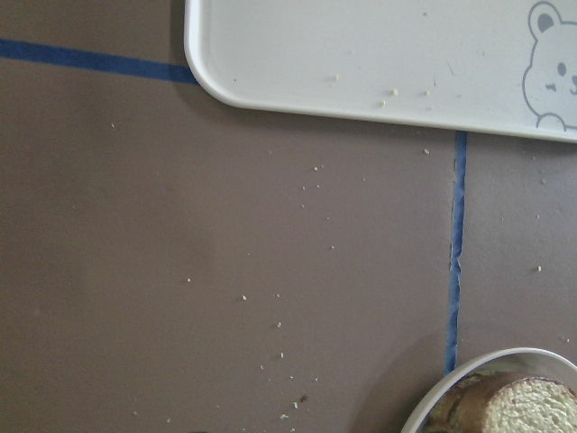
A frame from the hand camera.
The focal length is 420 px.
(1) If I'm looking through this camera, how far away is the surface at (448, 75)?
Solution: 291 mm
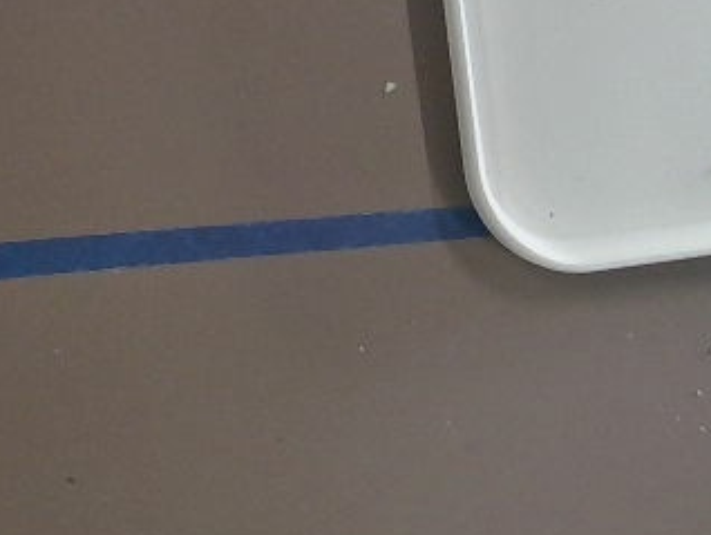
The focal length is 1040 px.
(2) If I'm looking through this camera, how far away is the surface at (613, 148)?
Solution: 329 mm
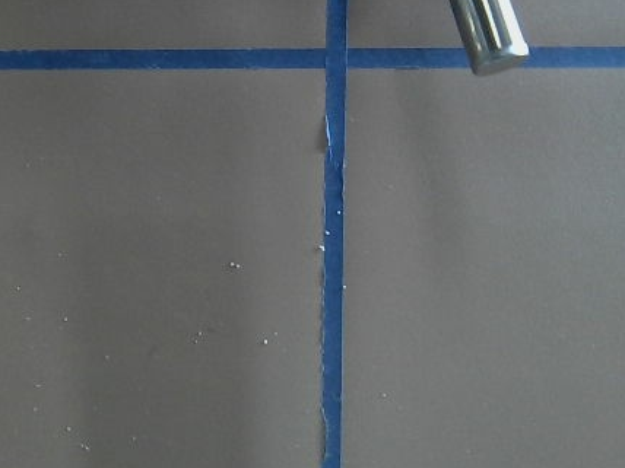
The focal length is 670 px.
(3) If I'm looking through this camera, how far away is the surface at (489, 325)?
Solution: 344 mm
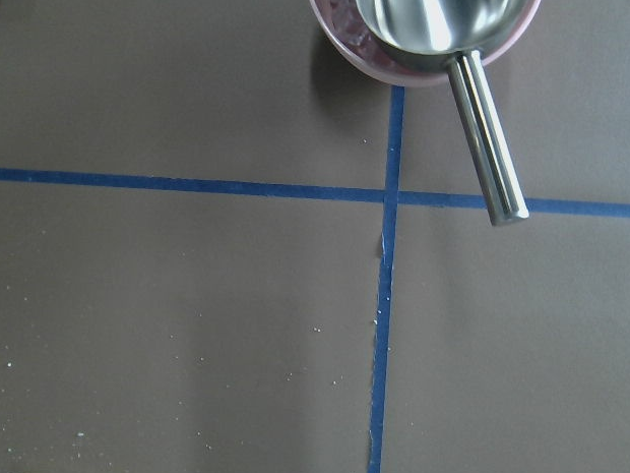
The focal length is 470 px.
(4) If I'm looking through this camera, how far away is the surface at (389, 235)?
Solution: 357 mm
